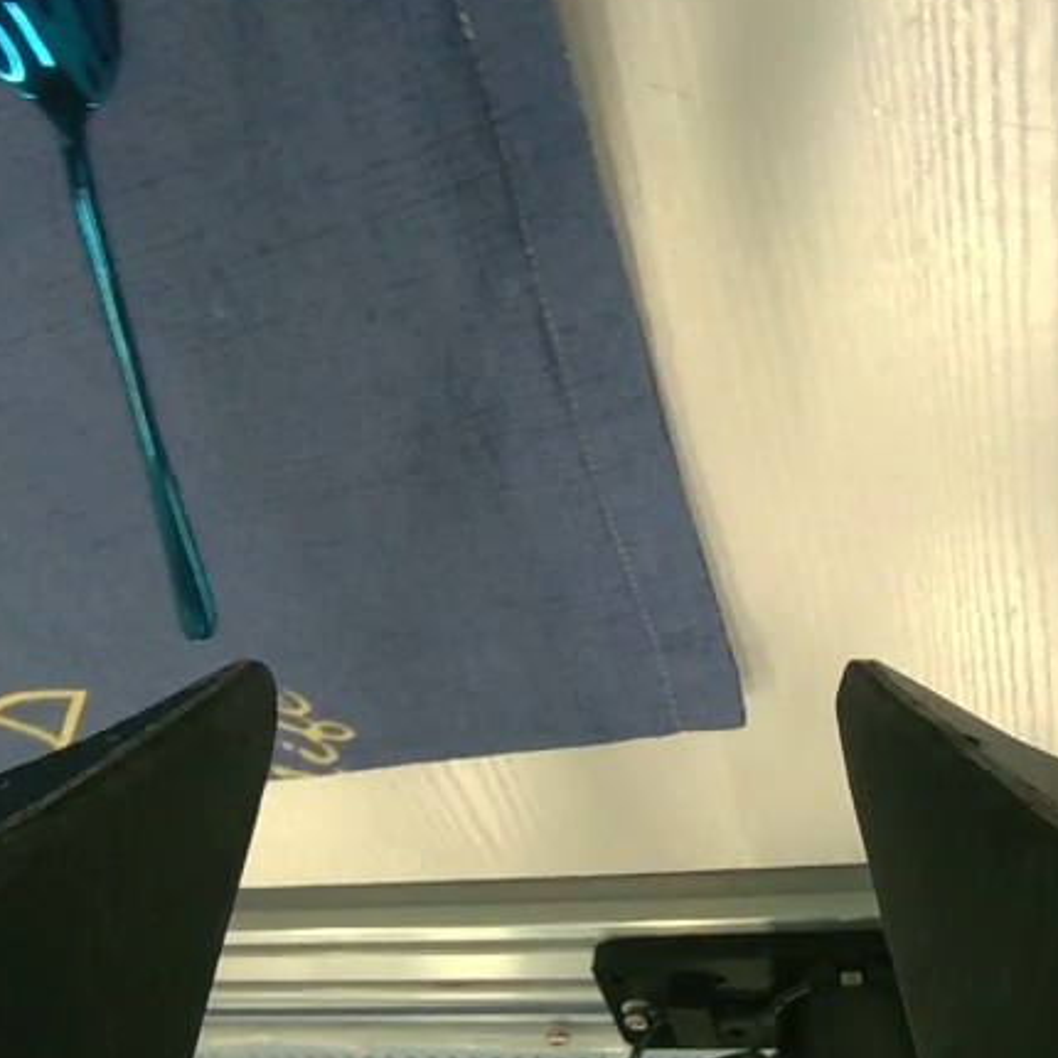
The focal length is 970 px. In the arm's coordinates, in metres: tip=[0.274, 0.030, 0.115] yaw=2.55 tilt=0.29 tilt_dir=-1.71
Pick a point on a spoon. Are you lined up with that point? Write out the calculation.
Spoon: at (28, 11)
Spot straight below the gripper: (613, 391)
Offset right in the image ≈ -0.110 m
Offset up in the image ≈ 0.081 m
Image right, in the arm's axes = (cos(yaw), sin(yaw)) = (cos(2.55), sin(2.55)) = (-0.830, 0.558)
Image up, in the arm's axes = (-sin(yaw), cos(yaw)) = (-0.558, -0.830)
Move = offset right × image right + offset up × image up = -0.110 × (-0.830, 0.558) + 0.081 × (-0.558, -0.830) = (0.046, -0.129) m
New position = tip + move = (0.274, 0.030) + (0.046, -0.129) = (0.320, -0.099) m
Length of the move = √(0.046² + (-0.129)²) = 0.137 m
Lined up (within 0.02 m)? 0.137 ≥ 0.02, so no
